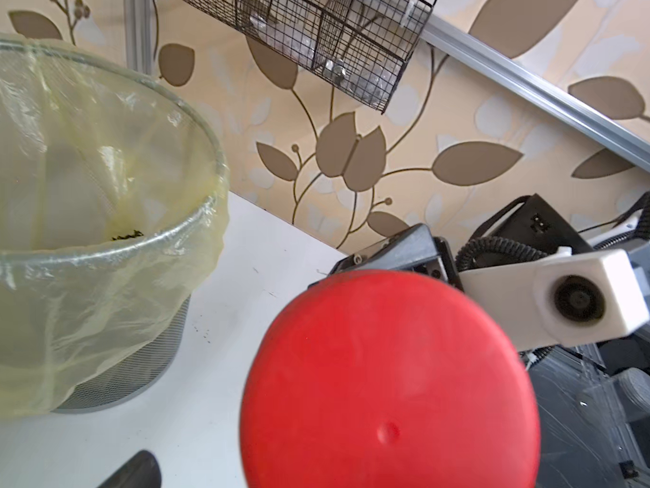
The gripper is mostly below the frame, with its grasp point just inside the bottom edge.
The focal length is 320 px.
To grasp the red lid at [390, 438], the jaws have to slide right.
